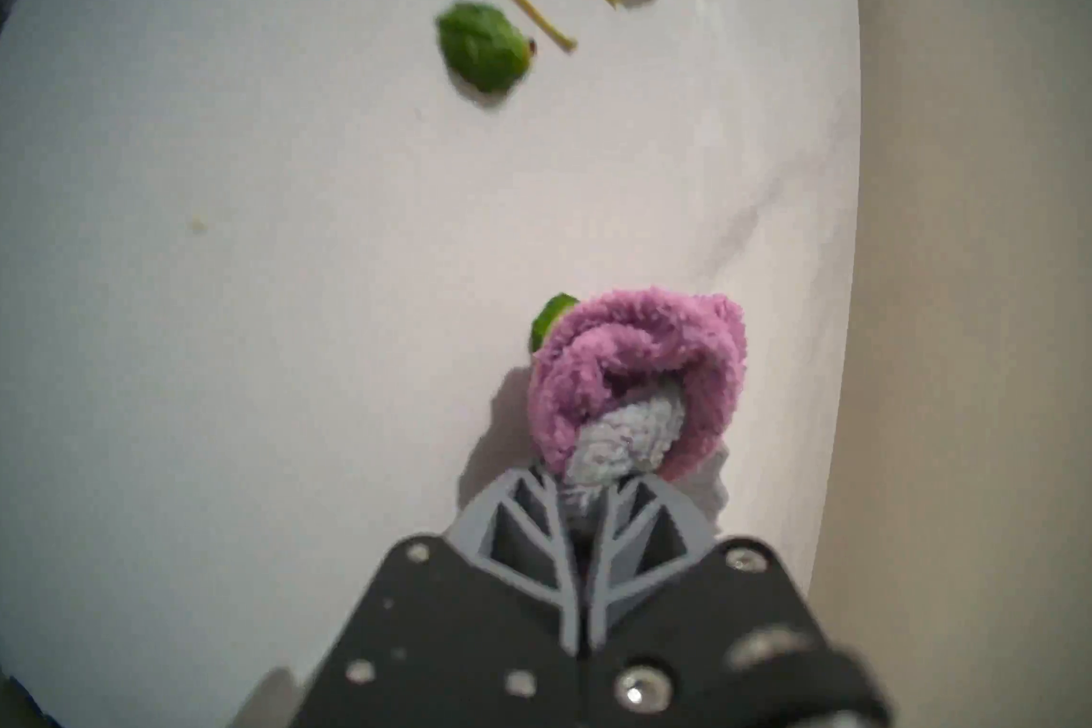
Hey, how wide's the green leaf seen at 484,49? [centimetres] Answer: about 2.0 cm
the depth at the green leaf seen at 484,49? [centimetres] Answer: about 9.4 cm
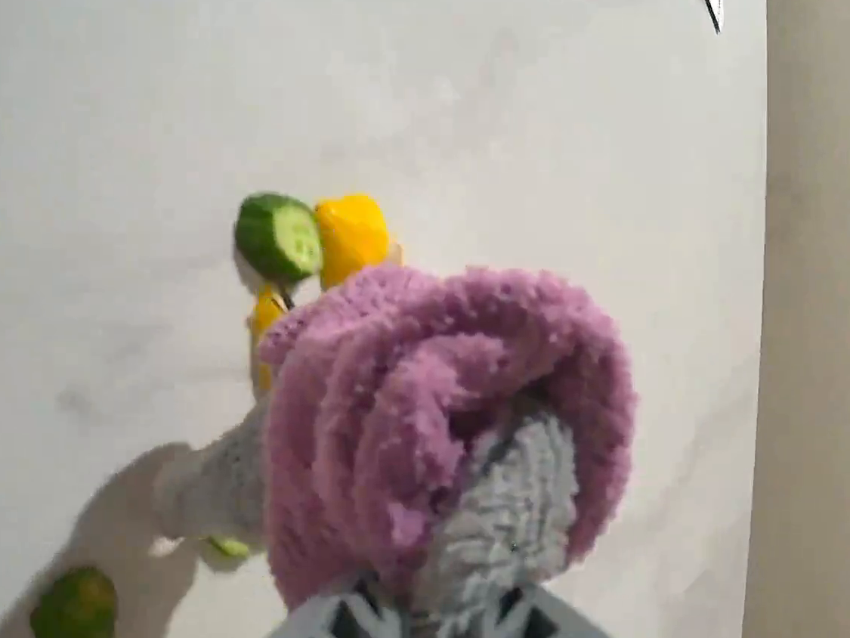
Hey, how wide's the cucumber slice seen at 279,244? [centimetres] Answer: about 2.5 cm
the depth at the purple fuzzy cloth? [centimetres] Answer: about 10.6 cm
